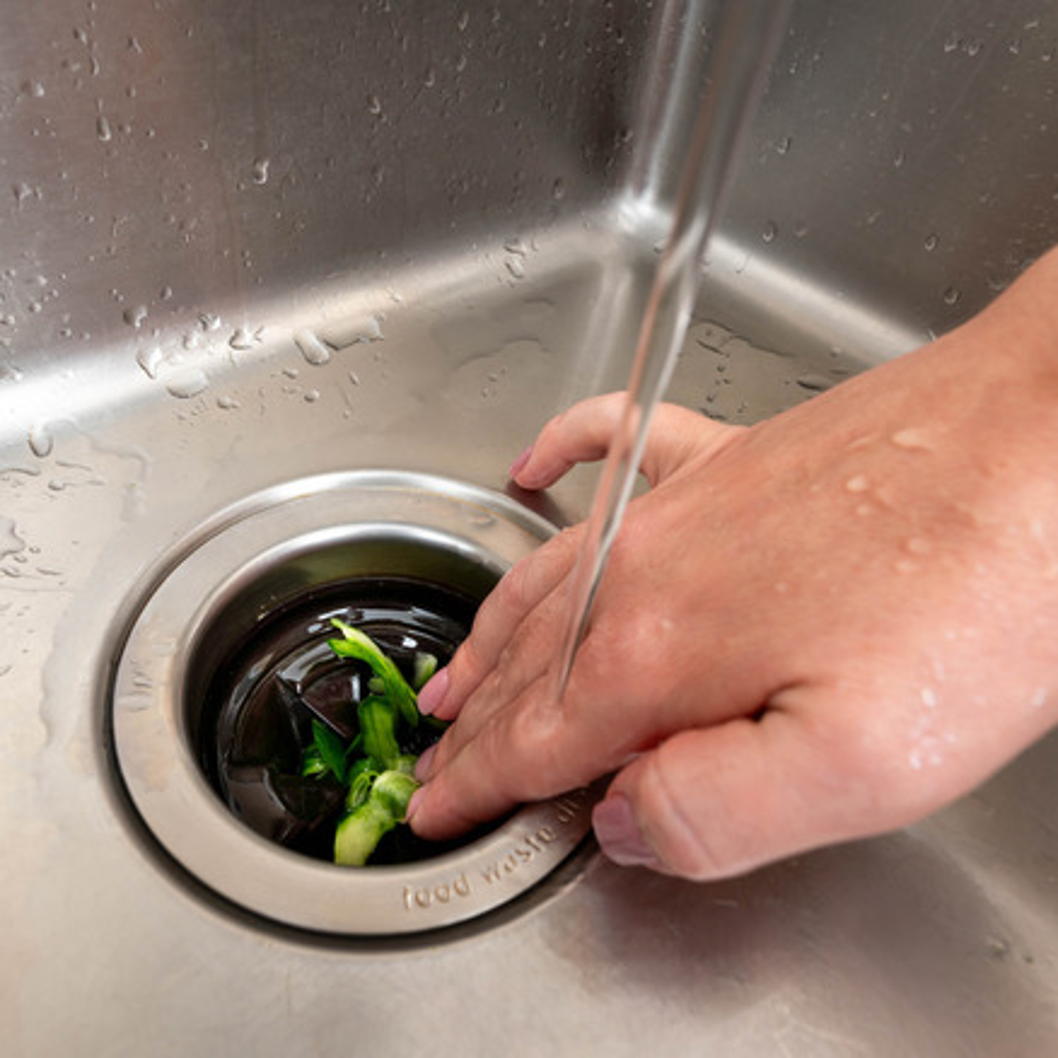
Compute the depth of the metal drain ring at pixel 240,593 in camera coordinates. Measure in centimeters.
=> 28.6
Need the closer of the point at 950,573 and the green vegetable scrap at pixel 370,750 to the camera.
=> point at 950,573
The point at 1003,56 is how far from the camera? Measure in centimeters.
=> 29.3
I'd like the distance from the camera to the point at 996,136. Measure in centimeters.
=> 30.1
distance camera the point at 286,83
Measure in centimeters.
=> 30.0
